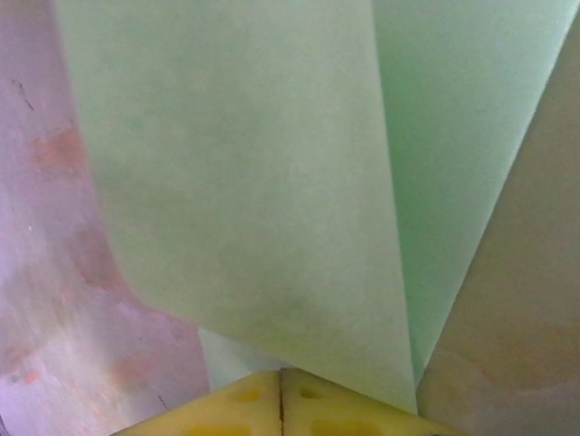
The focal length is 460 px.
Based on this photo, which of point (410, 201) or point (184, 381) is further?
point (184, 381)

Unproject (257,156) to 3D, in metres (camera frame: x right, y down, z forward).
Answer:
(-0.005, -0.010, 0.074)

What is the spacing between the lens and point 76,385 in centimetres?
22.8

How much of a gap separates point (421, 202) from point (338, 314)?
0.087 ft

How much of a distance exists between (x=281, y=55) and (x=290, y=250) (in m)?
0.032

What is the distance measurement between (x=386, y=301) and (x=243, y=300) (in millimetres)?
33

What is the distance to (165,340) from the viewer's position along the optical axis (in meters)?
0.133

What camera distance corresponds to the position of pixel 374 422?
0.070m

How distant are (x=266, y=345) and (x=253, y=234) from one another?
2.5cm

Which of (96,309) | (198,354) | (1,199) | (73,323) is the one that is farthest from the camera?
(1,199)

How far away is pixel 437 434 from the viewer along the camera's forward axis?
0.066 metres

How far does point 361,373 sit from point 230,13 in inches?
2.48

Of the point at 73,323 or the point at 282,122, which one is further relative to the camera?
the point at 73,323

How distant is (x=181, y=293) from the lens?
107 millimetres

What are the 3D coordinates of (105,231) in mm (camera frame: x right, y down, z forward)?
(-58, 4, 140)

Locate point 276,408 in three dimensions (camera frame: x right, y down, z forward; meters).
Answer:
(-0.002, 0.031, 0.074)

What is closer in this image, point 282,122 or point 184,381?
point 282,122

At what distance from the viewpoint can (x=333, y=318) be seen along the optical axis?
0.079 m

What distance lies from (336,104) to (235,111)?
0.019 metres

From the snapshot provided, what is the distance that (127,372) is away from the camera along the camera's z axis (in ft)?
0.544

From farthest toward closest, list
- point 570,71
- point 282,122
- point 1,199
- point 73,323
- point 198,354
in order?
point 1,199 > point 73,323 > point 198,354 > point 282,122 > point 570,71

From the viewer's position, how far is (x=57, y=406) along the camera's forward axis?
27.9cm

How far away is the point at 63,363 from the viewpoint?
23.2 centimetres
